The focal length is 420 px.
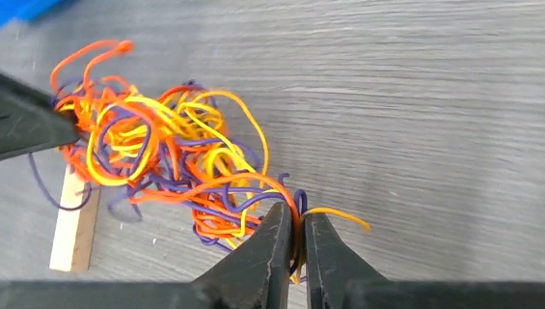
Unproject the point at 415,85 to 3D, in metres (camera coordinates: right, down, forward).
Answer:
(0.071, -0.034, 0.204)

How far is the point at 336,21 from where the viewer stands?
238 millimetres

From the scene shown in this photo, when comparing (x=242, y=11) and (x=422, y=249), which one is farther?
(x=242, y=11)

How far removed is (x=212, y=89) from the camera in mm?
279

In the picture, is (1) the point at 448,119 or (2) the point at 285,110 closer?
(1) the point at 448,119

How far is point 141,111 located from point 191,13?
0.124 metres

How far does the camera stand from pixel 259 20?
26.9 cm

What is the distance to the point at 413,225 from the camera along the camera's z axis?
18.9cm

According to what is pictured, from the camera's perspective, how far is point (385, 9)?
22.2cm

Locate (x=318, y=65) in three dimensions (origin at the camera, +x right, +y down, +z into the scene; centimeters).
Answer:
(2.7, -5.1, 23.8)

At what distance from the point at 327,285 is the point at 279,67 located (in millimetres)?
192

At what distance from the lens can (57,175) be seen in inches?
13.84

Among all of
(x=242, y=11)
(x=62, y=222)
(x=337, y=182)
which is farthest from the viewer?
(x=62, y=222)

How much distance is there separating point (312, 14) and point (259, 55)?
0.133 feet

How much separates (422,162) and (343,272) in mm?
124

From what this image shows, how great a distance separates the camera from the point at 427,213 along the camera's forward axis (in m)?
0.187

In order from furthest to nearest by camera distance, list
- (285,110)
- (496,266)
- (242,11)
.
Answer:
(242,11)
(285,110)
(496,266)

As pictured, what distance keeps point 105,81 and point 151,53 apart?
5.0cm

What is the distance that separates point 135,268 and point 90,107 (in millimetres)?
108

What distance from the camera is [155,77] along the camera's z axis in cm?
31.2

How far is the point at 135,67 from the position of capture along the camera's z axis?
32.7 centimetres

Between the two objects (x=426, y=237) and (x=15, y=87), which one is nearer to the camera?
(x=426, y=237)

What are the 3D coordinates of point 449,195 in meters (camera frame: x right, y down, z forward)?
(0.081, 0.019, 0.183)
